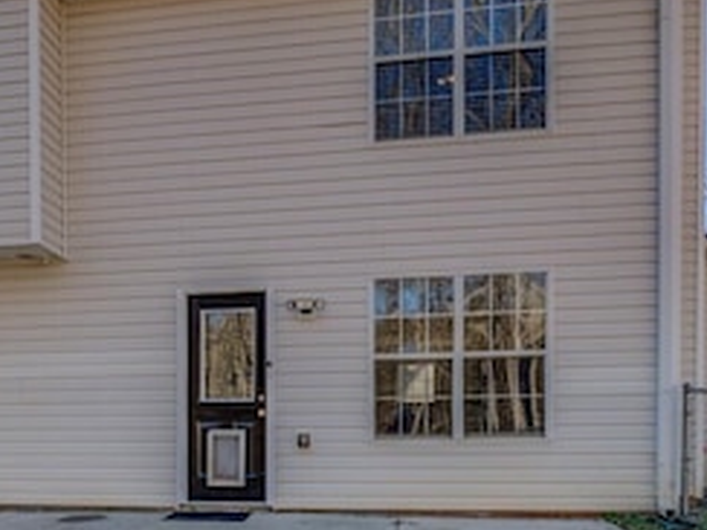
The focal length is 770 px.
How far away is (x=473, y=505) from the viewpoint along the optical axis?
23.3ft

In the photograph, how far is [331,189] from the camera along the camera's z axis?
7.20 meters

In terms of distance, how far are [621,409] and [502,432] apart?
1.02 metres

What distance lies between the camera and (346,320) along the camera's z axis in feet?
23.5

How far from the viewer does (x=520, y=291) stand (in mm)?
7144

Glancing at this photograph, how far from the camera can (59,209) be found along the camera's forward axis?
7.13 m

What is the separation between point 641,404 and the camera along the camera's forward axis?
714cm

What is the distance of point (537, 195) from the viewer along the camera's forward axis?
23.5 ft

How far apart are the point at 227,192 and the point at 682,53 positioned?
430 cm

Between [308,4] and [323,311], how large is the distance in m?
2.87

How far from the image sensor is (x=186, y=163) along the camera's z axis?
723 cm

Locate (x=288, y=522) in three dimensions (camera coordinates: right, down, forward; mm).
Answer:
(-602, 2216, 6673)

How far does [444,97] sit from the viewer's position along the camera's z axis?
284 inches

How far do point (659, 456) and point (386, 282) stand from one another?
274 centimetres

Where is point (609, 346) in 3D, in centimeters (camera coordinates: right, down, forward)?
(217, 70, 714)

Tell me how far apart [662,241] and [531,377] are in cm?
161

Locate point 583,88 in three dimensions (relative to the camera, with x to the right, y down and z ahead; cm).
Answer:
(196, -156, 715)

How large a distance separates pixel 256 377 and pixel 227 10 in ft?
11.5
